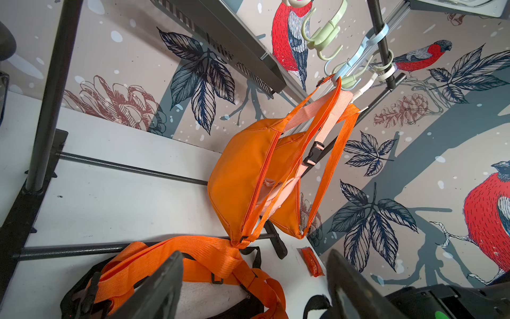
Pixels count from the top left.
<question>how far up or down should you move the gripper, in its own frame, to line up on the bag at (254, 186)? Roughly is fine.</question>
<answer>The TCP, moving up or down in the gripper's own frame to center on the bag at (254, 186), needs to go 7 inches down.</answer>
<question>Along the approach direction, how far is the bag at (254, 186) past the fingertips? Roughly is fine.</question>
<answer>Depth-wise, along the approach, the bag at (254, 186) lies in front of the fingers by 12 inches.</answer>
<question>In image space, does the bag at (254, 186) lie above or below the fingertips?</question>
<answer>In the image, the bag at (254, 186) is above the fingertips.</answer>
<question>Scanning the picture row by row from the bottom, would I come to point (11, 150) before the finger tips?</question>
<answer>No.</answer>
